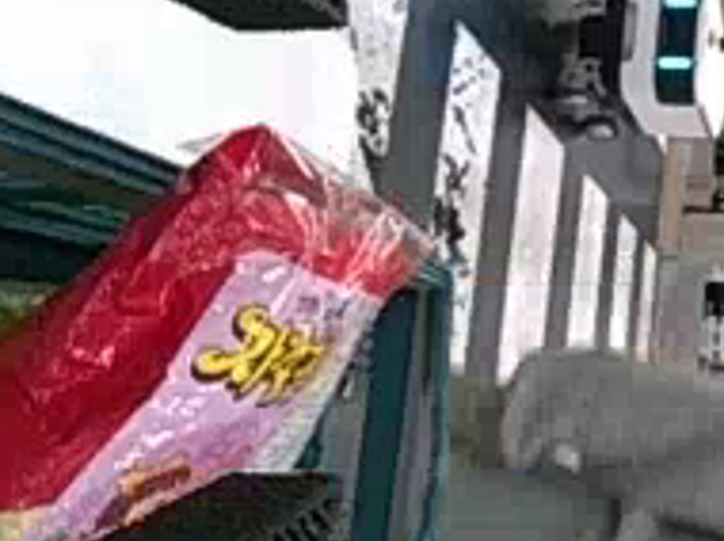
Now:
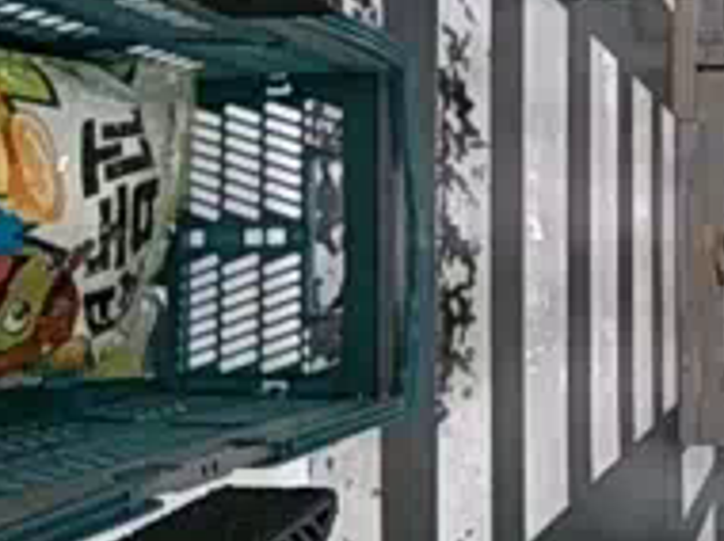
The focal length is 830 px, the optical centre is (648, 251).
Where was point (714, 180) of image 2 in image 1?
[689, 318]
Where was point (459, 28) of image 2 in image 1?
[459, 157]
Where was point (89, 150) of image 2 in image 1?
hidden
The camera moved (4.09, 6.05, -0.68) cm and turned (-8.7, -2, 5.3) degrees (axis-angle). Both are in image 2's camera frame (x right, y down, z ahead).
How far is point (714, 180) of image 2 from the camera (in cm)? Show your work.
In image 1: (689, 318)
Lens distortion: small
Corrected for the turn = (689, 318) rotated by (8.7, 2, -5.3) degrees = (718, 186)
Shift in y = 186 - 180 = 6 px, too small to triangulate
Estimated depth ≈ 745.8 cm
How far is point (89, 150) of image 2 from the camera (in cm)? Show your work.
In image 1: hidden, so can't triangulate
Estimated depth ≈ 37.2 cm
